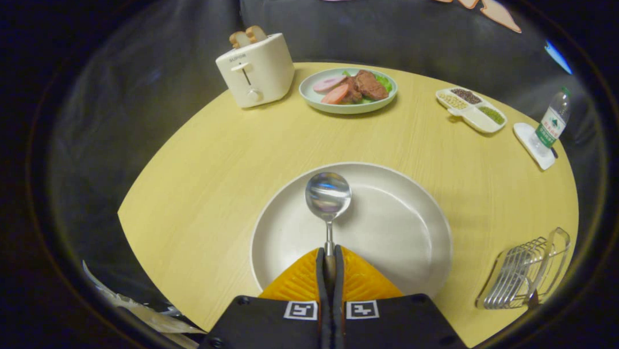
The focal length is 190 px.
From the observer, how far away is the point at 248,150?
0.330 meters

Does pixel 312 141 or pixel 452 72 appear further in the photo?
pixel 452 72

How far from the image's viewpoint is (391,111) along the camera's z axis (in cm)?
32.1

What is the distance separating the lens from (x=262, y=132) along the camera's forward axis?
352 millimetres

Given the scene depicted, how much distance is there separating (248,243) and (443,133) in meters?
0.367

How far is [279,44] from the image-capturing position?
348mm

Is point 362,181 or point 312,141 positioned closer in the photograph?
point 362,181

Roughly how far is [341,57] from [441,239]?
2.429 feet

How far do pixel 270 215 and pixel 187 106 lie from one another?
2.362ft

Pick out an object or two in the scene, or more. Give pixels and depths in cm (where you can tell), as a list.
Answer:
- food plate (348,90): 34.0 cm
- wooden table (213,172): 31.6 cm
- divided condiment dish (471,109): 26.7 cm
- wire cutlery holder (526,279)
- empty white plate (397,224): 18.6 cm
- spoon (328,196)

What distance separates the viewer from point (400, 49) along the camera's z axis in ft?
1.411

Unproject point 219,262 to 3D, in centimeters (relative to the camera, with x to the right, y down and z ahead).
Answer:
(-12.7, 13.3, 20.9)

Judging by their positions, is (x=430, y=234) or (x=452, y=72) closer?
(x=430, y=234)

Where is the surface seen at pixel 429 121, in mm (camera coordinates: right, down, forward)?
(221, -118, 288)

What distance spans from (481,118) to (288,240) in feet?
1.428

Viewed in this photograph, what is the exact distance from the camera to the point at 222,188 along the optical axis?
287mm

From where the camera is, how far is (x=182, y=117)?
608 mm

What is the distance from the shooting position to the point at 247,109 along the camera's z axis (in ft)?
1.396
